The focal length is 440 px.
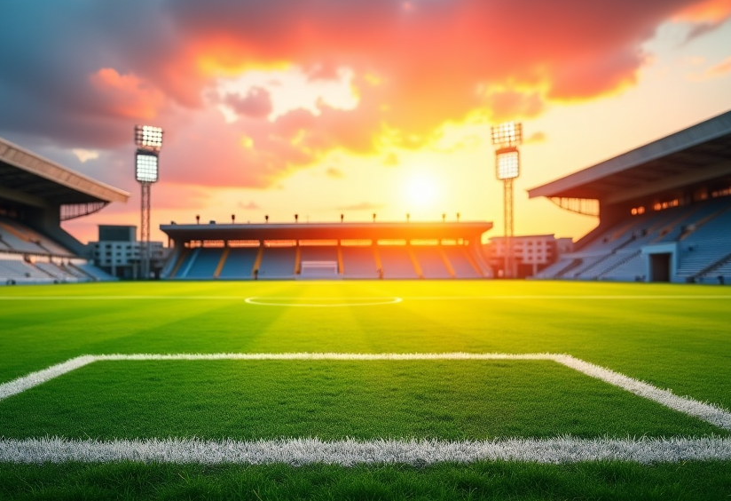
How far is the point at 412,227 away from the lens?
51.3 metres

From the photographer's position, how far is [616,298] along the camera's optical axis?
53.9 feet

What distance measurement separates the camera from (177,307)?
39.7 feet

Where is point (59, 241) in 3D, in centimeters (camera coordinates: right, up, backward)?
(-3538, 102, -4710)

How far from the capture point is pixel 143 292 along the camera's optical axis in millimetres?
21332

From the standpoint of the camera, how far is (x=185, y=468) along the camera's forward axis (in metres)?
2.24

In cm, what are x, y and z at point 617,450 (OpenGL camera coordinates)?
(140, -114, -274)

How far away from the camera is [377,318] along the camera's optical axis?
9.40 m

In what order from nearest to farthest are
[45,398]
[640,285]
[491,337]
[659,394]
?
[45,398] < [659,394] < [491,337] < [640,285]

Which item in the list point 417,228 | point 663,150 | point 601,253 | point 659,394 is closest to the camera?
point 659,394

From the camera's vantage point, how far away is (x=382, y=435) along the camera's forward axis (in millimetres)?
2817

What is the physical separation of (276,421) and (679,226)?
1738 inches

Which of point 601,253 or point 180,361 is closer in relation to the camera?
point 180,361

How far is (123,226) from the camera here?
64.9 metres

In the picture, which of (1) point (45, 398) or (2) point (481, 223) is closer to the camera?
(1) point (45, 398)

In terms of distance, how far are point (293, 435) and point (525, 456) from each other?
1341 millimetres

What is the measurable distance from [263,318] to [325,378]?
5333 mm

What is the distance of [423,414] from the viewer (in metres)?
3.25

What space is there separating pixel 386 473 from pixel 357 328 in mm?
5549

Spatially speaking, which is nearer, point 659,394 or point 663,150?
point 659,394

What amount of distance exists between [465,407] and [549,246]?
2526 inches

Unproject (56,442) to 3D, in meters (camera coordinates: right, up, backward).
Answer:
(-1.89, -1.17, -2.50)

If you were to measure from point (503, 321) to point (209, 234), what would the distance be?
46.5m
